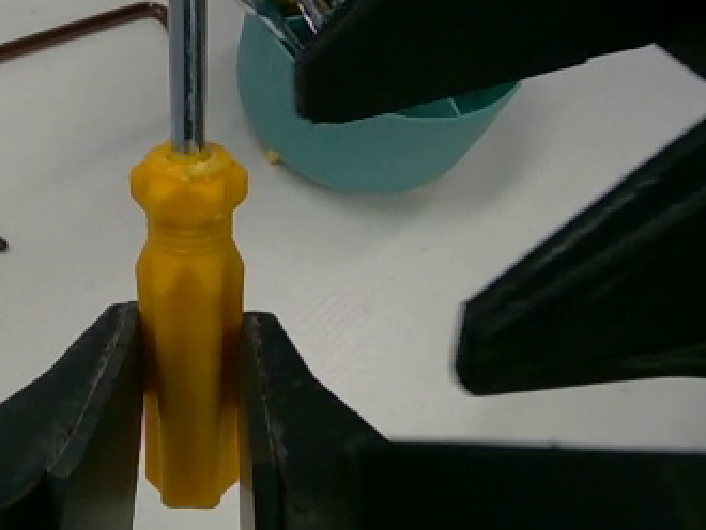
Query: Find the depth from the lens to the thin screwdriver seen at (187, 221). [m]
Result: 0.117m
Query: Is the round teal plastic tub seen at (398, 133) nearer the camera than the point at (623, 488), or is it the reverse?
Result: the point at (623, 488)
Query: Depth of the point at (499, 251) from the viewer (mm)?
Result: 496mm
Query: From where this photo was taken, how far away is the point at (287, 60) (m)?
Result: 0.398m
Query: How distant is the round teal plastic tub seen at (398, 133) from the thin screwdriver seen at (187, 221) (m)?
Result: 0.301m
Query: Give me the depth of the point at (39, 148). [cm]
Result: 43.6cm
